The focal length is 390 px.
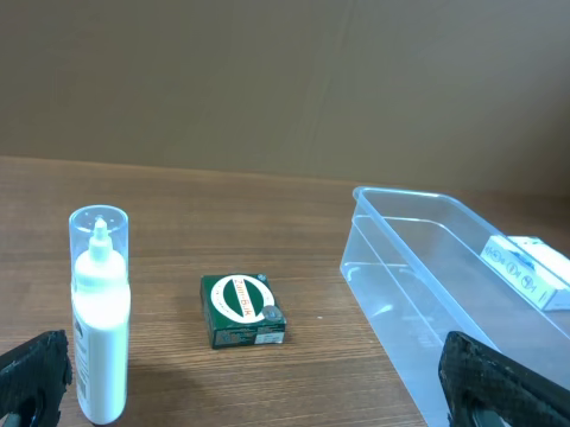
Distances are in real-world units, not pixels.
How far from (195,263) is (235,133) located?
0.262 meters

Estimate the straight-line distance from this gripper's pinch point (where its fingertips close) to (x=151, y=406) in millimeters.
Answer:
206

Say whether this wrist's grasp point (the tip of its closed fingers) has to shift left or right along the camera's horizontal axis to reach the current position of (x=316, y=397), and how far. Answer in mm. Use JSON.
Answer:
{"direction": "right", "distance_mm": 31}

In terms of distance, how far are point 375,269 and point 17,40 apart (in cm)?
50.9

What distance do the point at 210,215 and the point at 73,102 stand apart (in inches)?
9.89

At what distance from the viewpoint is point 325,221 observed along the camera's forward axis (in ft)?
1.781

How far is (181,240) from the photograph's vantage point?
434 millimetres

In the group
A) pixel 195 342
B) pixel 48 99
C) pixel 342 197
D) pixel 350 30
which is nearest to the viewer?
pixel 195 342

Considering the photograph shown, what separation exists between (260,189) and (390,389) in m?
0.354

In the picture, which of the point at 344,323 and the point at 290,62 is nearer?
the point at 344,323

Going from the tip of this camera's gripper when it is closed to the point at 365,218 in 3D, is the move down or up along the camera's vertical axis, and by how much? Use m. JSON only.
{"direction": "up", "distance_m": 0.029}

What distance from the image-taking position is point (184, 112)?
55.8 cm

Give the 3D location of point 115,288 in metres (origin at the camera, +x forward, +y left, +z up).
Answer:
(0.200, 0.091, -0.040)

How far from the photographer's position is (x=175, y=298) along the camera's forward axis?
35.2 cm

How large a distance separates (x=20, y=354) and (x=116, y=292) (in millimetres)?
133

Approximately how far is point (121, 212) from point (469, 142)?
666 mm

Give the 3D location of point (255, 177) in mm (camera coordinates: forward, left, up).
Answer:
(629, 48, 59)

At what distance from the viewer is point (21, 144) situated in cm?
52.1

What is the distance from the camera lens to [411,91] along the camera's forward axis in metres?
0.633

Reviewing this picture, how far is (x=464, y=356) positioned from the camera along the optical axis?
87 millimetres

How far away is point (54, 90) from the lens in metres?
0.498

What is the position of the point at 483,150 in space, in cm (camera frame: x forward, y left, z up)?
(73.0, -36.4, 11.7)

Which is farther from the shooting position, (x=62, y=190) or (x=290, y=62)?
(x=290, y=62)

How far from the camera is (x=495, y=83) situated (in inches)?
26.10

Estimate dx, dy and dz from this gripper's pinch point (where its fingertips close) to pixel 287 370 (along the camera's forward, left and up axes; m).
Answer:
(0.212, -0.009, -0.091)

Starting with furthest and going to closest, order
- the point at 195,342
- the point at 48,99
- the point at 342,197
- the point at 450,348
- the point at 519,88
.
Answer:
the point at 519,88
the point at 342,197
the point at 48,99
the point at 195,342
the point at 450,348
